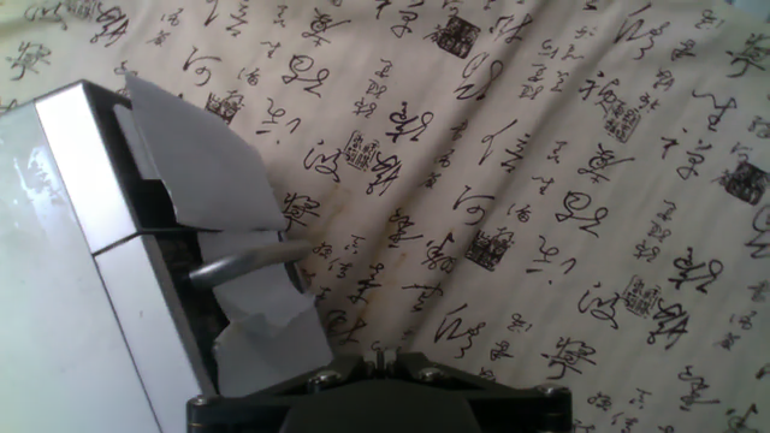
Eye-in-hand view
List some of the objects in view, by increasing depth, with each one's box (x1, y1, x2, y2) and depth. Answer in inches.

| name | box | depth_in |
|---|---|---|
| torn white paper | [113, 105, 160, 180] | 10.5 |
| curved metal rod | [188, 241, 313, 290] | 11.3 |
| torn white paper | [214, 309, 332, 397] | 11.5 |
| torn white paper | [125, 75, 285, 231] | 13.1 |
| torn white paper | [199, 231, 315, 337] | 13.4 |

